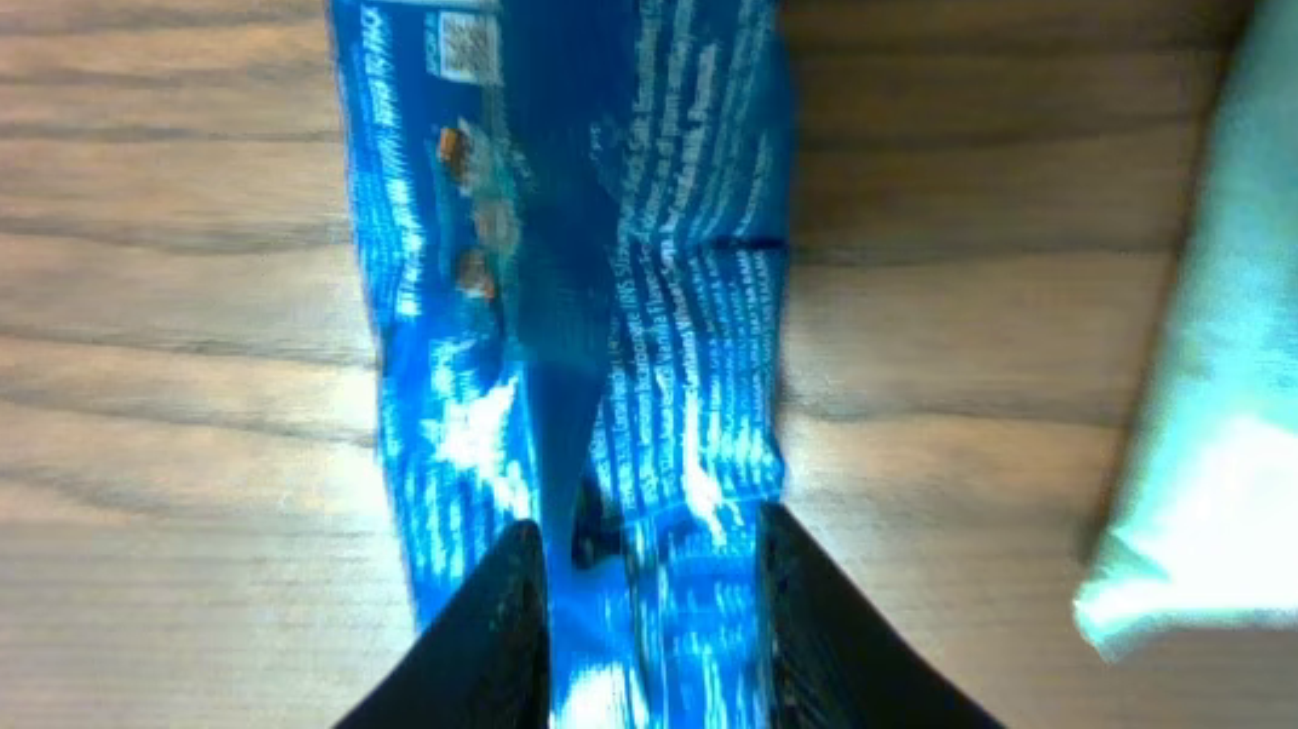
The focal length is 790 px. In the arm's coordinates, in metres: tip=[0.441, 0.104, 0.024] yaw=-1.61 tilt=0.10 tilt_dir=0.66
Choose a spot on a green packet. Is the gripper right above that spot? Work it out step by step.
Green packet: pixel (1255, 538)
Where the gripper would land: (635, 491)
Gap right in the image ≈ 0.080 m
Gap up in the image ≈ 0.001 m
Image right, in the arm's axes = (cos(yaw), sin(yaw)) = (cos(-1.61), sin(-1.61)) = (-0.039, -0.999)
Image up, in the arm's axes = (-sin(yaw), cos(yaw)) = (0.999, -0.039)
Move = gap right * image right + gap up * image up = 0.080 * (-0.039, -0.999) + 0.001 * (0.999, -0.039) = (-0.002, -0.080) m
Target = tip + move = (0.441, 0.104) + (-0.002, -0.080) = (0.439, 0.024) m
Length of the move = sqrt((-0.002)^2 + (-0.080)^2) = 0.080 m
Lined up (within 0.02 m)? 0.080 >= 0.02, so no
